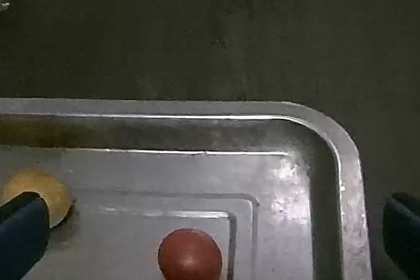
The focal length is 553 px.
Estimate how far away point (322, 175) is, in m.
0.228
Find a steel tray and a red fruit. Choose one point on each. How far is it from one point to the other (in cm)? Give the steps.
Steel tray: at (347, 193), depth ~ 21.3 cm
Red fruit: at (189, 260), depth ~ 19.8 cm
Offset across the image ~ 6.6 cm
Depth offset = 21.3 - 19.8 = 1.5 cm
Distance = sqrt(offset across the image**2 + depth offset**2) = sqrt(6.6**2 + 1.5**2) = 6.8 cm
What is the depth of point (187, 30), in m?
0.312
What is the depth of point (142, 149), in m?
0.255
